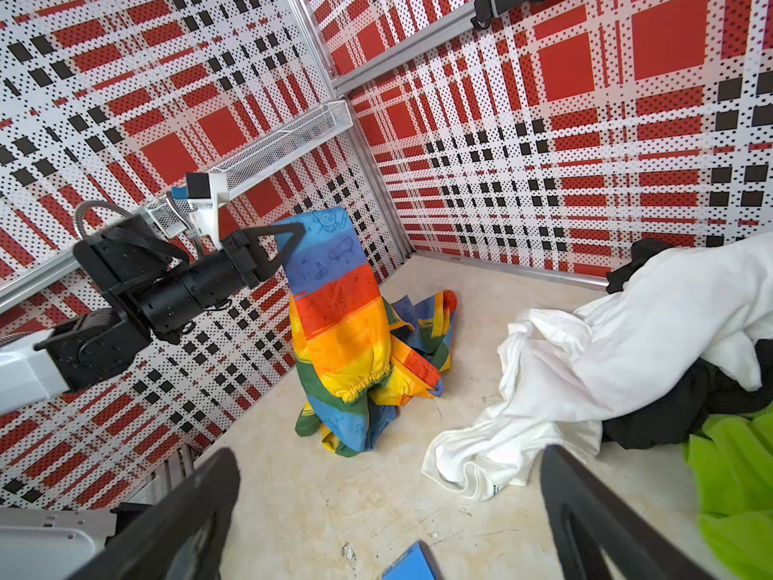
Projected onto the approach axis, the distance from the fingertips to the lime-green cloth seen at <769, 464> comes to 114 mm.
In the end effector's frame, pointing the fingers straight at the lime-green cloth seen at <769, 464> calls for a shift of 321 mm to the right and 163 mm down.
